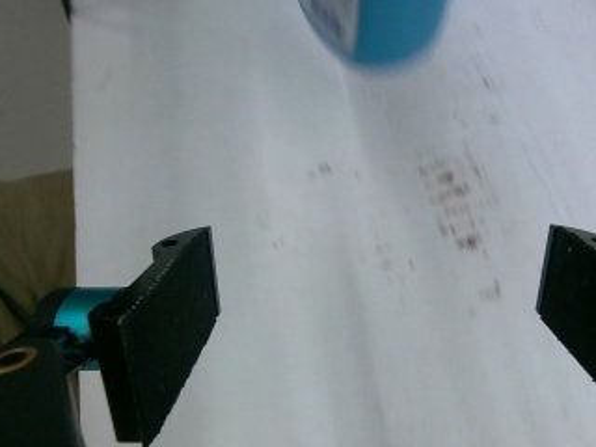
Question: Quick one: depth of the spot at <202, 282>, in inches? Use a full sentence.
Answer: The spot at <202, 282> sits 3.8 inches from the camera.

Question: Is it the spot at <477, 144> or the spot at <58, 220> that's farther from the camera? Use a full sentence.
Answer: Between the spot at <477, 144> and the spot at <58, 220>, the more distant from the lens is the spot at <58, 220>.

Question: distance from camera to the spot at <574, 69>, in inches? Use a full sentence.
Answer: In camera coordinates, the spot at <574, 69> has a depth of 11.1 inches.

